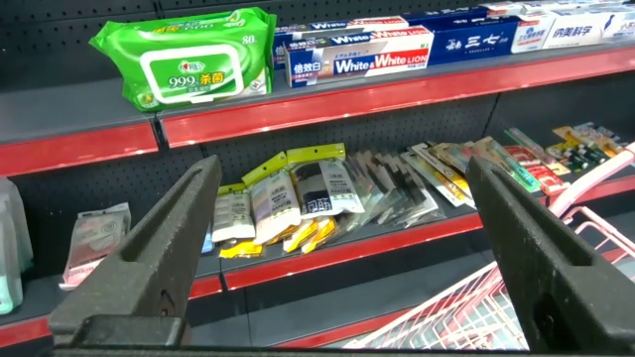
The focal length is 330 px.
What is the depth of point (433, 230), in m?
0.773
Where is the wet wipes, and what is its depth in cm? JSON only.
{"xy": [184, 55], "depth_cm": 39.3}
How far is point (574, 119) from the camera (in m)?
1.063
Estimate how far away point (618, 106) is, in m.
1.070
